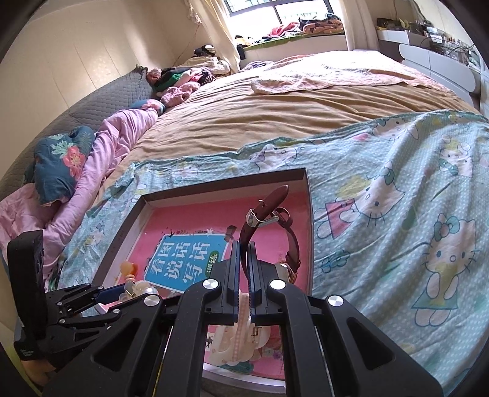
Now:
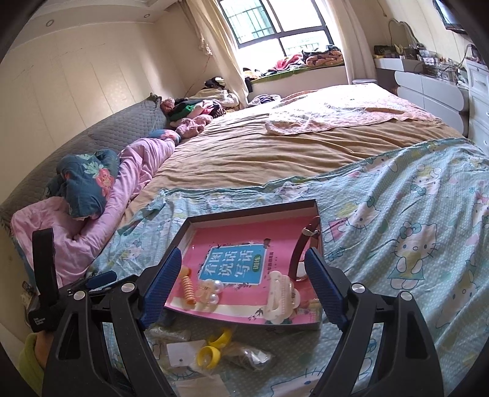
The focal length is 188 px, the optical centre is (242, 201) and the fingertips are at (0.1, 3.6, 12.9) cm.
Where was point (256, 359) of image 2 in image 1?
out of view
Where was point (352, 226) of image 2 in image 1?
[363, 214]
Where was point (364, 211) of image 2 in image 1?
[381, 191]
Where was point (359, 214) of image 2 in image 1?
[374, 196]
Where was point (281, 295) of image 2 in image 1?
[234, 330]
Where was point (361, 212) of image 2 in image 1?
[377, 191]
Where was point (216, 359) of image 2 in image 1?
out of view
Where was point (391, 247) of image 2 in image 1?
[422, 255]
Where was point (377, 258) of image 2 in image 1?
[401, 274]
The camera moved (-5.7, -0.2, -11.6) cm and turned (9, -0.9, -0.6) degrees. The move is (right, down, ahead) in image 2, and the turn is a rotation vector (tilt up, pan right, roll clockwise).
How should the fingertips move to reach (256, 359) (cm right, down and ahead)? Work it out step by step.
In image 1: out of view, so can't triangulate
Estimated depth: about 15.9 cm
Right of the camera: about 1.6 cm
Down from the camera: about 18.3 cm
From the fingertips = (right, down, depth) - fingertips = (1.6, 18.3, 15.9) - (0.1, 3.6, 12.9) = (1.5, 14.7, 3.0) cm
Between the fingers? no
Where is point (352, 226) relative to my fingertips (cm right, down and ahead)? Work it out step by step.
In image 1: (363, 214)
Lens distortion: too large to triangulate
Estimated depth: about 27.6 cm
Right of the camera: about 18.4 cm
Down from the camera: about 4.2 cm
From the fingertips = (right, down, depth) - fingertips = (18.4, 4.2, 27.6) - (0.1, 3.6, 12.9) = (18.3, 0.6, 14.7) cm
Between the fingers? no
